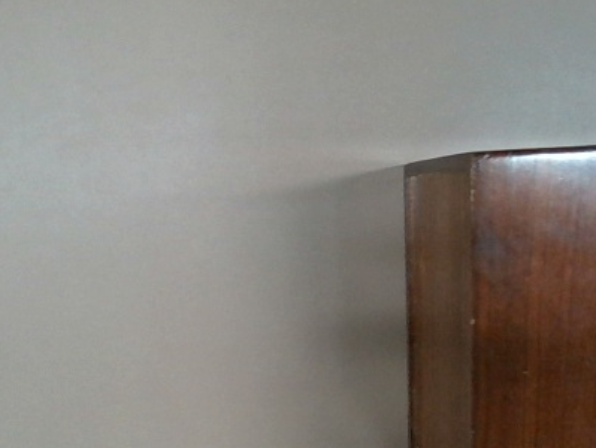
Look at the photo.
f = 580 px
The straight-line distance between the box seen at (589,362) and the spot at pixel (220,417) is 37 cm.
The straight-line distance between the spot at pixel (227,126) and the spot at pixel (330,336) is 24 cm.
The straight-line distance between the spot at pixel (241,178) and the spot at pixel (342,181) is 10 cm.
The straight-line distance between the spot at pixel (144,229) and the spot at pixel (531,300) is 38 cm.
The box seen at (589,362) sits 40 cm from the camera.
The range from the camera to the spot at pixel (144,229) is 60 cm.
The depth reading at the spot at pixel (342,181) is 60 cm.
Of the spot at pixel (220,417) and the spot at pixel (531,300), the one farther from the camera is the spot at pixel (220,417).
